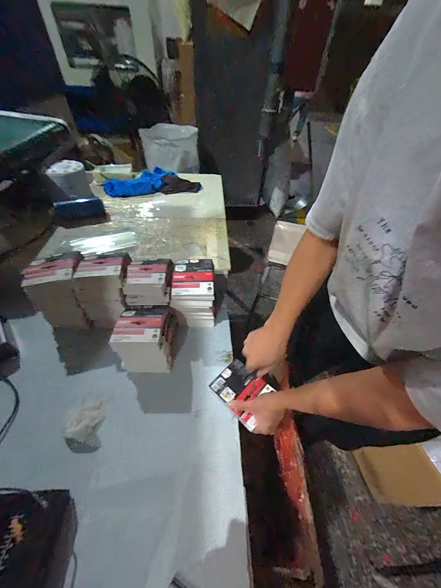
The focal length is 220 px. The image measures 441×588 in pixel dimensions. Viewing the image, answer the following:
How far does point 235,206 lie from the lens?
78.11 inches

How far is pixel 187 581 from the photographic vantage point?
323 millimetres

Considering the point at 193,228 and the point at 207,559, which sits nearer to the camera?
the point at 207,559

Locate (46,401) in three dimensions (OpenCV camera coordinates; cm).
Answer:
(-37.0, 22.8, 47.2)

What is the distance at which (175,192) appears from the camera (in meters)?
1.00

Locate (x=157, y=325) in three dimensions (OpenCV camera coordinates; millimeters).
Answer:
(-141, 70, 493)

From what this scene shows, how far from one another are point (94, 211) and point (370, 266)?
2.991 feet

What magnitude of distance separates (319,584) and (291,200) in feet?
8.07

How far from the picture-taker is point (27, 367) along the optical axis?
1.697 feet

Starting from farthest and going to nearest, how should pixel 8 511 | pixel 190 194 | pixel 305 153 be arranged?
1. pixel 305 153
2. pixel 190 194
3. pixel 8 511

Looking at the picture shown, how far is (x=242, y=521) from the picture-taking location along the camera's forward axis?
14.70 inches

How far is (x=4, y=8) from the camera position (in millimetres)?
454

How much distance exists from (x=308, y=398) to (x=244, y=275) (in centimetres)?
130.8

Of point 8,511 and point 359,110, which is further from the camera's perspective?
point 8,511

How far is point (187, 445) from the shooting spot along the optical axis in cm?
44.9

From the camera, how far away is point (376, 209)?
227 millimetres

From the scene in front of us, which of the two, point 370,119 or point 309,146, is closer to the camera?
point 370,119

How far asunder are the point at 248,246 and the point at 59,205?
4.707 feet

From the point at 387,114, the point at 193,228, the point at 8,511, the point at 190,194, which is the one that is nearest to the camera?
the point at 387,114

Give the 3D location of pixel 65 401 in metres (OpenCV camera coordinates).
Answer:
(-0.329, 0.228, 0.474)

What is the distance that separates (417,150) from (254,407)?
457 millimetres

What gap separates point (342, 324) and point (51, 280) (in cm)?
62.0
